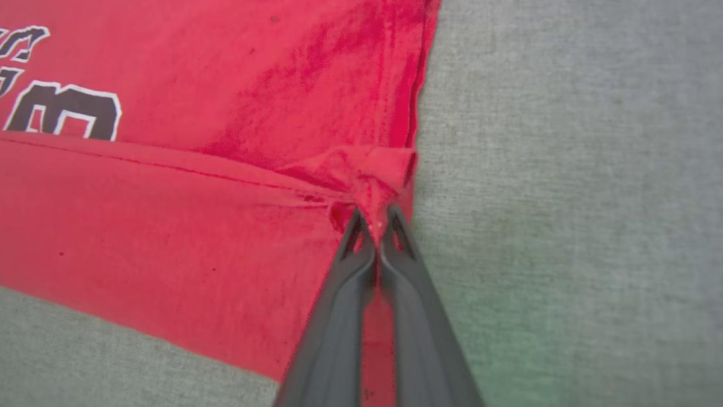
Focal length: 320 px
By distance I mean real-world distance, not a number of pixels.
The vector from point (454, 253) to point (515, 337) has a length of 0.034 m.
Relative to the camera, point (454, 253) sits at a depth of 0.114 m.
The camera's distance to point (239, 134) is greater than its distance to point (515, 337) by 0.034 m.
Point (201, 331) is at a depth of 0.129 m.
